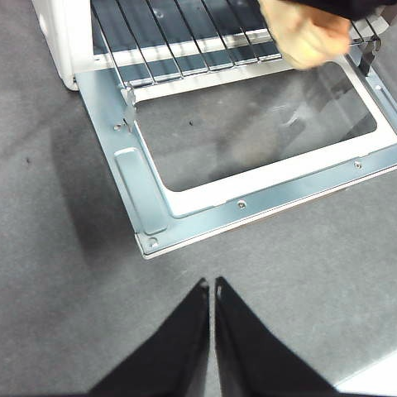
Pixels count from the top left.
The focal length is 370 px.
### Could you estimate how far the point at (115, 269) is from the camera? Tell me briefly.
That's 29.4 centimeters.

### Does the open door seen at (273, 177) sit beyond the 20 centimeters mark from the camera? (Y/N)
Y

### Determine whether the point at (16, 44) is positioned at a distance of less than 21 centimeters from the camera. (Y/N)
N

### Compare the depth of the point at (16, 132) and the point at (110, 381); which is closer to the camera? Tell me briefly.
That's the point at (110, 381).

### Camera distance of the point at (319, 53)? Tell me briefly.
The point at (319, 53) sits about 26.8 centimeters away.

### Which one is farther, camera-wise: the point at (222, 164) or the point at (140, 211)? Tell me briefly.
The point at (222, 164) is the more distant one.

